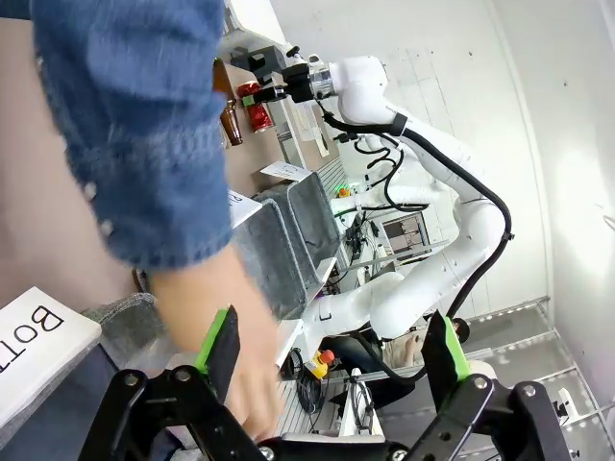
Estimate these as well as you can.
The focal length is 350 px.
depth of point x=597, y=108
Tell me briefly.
Measured from the camera, point x=597, y=108 is 1.86 metres away.
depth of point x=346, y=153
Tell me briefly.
Measured from the camera, point x=346, y=153 is 3.13 metres away.
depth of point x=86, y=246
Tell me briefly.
Measured from the camera, point x=86, y=246 is 0.34 metres away.
